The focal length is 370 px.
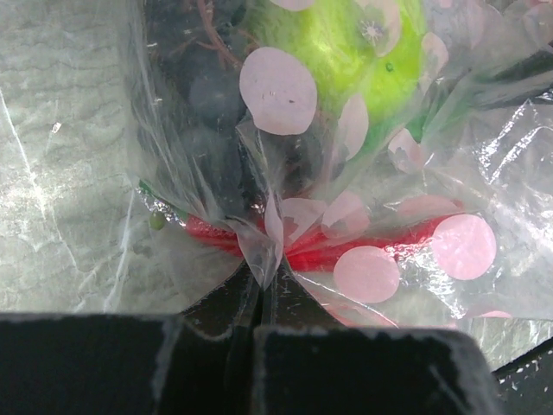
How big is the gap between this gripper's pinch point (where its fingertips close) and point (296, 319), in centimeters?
7.2

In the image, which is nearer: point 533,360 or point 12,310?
point 12,310

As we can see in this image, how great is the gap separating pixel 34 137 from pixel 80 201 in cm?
3.0

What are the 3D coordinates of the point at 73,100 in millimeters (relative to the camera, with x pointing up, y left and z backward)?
(45, 85, -158)

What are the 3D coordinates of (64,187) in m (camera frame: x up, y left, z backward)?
(0.008, 0.088, -0.156)

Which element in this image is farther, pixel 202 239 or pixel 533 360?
pixel 533 360

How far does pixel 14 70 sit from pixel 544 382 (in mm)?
410

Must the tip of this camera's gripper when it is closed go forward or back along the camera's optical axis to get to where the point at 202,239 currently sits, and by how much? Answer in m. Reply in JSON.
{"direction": "forward", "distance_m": 0.028}

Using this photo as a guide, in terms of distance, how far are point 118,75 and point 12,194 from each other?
0.214ft

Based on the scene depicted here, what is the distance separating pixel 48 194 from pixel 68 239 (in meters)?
0.020

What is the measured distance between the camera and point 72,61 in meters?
0.158

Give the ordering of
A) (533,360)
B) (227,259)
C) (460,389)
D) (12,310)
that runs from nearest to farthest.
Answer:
(460,389) → (12,310) → (227,259) → (533,360)

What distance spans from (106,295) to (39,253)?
0.103 feet

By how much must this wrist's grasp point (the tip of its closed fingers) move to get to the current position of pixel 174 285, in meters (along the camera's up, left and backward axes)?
(-0.018, 0.045, -0.025)

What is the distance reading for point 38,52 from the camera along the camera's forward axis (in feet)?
0.501

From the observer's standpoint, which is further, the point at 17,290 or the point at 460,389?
the point at 17,290

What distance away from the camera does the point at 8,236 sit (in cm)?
14.7

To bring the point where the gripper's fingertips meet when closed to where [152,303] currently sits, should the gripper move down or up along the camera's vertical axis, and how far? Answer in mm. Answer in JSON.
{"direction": "down", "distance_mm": 25}

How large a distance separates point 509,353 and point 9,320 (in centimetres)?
33.7

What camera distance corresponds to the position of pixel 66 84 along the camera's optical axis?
0.157 meters

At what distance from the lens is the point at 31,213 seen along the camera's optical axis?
151 millimetres

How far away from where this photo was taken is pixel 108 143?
0.163 m

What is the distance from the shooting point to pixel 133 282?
16.7 cm

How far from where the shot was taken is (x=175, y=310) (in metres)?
0.175

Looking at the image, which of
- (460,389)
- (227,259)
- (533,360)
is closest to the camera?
(460,389)

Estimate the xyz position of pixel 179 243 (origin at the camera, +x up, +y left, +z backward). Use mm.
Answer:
(-17, 45, -176)

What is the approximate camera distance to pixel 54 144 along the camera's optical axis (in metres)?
0.155
